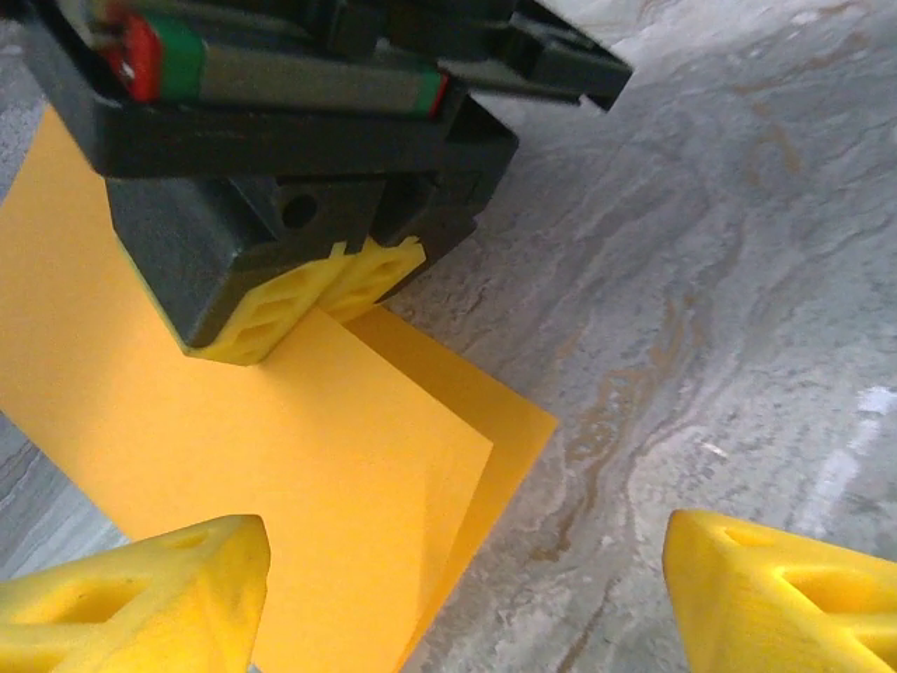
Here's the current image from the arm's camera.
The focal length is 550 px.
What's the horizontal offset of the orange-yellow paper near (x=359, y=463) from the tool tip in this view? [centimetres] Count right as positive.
-2.3
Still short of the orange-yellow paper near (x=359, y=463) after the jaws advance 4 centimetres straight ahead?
No.
